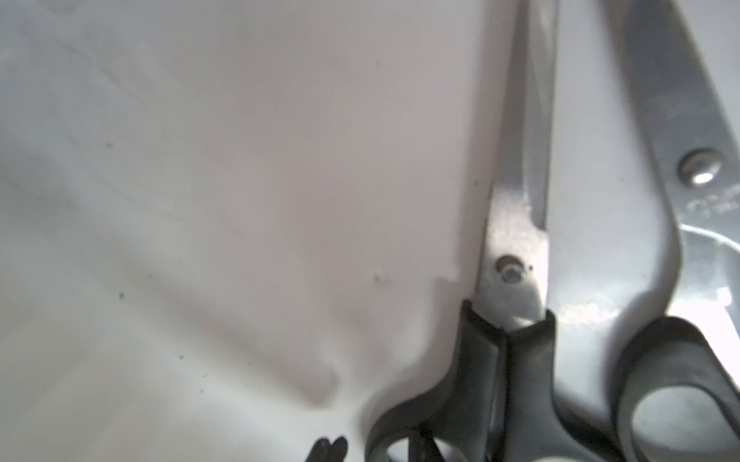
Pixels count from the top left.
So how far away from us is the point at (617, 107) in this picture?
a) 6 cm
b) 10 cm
a
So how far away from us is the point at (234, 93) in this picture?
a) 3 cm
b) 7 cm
b
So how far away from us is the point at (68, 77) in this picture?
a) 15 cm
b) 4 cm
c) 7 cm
c
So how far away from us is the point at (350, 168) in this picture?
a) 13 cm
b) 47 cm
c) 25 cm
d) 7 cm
d
